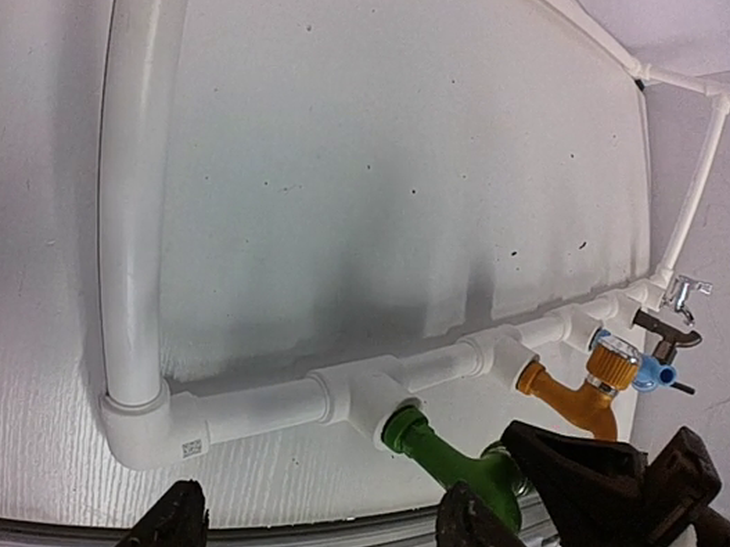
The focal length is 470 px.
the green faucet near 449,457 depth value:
23.3 centimetres.
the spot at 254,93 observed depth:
26.6 centimetres.
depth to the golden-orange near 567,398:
32.6 centimetres.
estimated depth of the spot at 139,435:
18.3 centimetres.
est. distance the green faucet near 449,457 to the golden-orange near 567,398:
14.3 centimetres.
